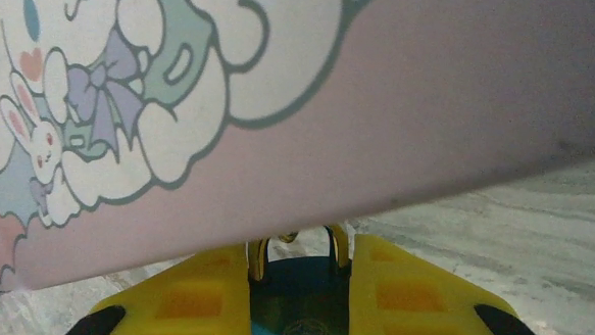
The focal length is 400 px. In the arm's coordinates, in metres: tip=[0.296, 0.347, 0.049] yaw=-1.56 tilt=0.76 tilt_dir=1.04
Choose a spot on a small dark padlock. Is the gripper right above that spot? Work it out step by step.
Small dark padlock: pixel (316, 326)
Spot straight below the gripper: (365, 224)
Error right in the image ≈ 0.014 m (as if seen from straight overhead; perspective puts the point's pixel left of the landing spot)
Error up in the image ≈ -0.004 m
Image right, in the arm's axes = (cos(yaw), sin(yaw)) = (cos(-1.56), sin(-1.56)) = (0.011, -1.000)
Image up, in the arm's axes = (-sin(yaw), cos(yaw)) = (1.000, 0.011)
Move = error right × image right + error up × image up = 0.014 × (0.011, -1.000) + (-0.004) × (1.000, 0.011) = (-0.004, -0.014) m
Target = tip + move = (0.296, 0.347) + (-0.004, -0.014) = (0.292, 0.333) m
Distance to move = √((-0.004)² + (-0.014)²) = 0.015 m
Lined up (within 0.02 m)? 0.015 < 0.02, so yes
